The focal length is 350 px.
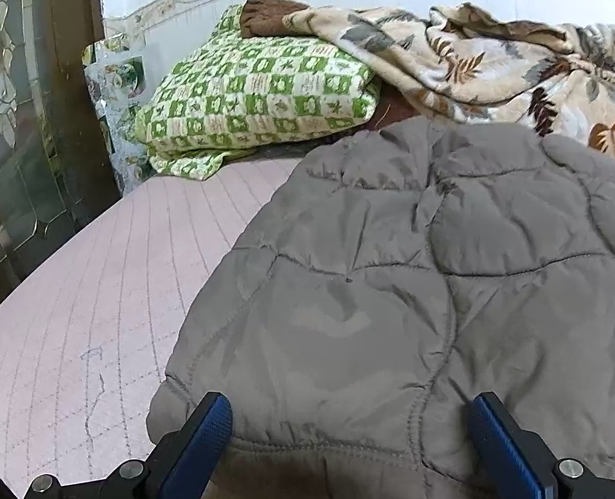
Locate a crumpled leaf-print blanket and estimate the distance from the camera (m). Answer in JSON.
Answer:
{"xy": [524, 70], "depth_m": 0.486}

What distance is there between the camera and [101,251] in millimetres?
478

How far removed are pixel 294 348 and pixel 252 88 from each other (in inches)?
21.63

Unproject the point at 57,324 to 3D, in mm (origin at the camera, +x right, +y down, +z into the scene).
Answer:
(-292, 71, 322)

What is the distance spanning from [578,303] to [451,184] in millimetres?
112

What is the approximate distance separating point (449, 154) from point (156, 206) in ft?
1.71

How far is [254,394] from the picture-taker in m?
0.12

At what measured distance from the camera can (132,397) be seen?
21.6 cm

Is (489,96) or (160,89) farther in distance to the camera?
(160,89)

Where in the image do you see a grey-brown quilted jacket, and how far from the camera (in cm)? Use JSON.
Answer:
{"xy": [468, 285], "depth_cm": 14.3}

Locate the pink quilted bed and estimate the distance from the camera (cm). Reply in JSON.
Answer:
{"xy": [87, 319], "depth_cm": 31.7}

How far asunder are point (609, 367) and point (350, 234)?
14.8 centimetres

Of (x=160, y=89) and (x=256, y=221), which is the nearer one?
(x=256, y=221)

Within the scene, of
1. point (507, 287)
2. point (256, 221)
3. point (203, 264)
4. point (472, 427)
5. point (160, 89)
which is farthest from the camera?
point (160, 89)

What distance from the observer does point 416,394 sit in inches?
4.40

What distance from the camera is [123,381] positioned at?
232 millimetres

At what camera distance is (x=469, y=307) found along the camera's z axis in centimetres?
13.3

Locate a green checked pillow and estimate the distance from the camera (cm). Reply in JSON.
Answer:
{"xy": [257, 92], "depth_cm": 56.7}

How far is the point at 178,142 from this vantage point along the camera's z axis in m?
0.67

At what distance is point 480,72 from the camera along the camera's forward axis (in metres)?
0.53

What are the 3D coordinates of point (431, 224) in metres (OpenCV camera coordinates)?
(0.066, -0.015, 0.182)
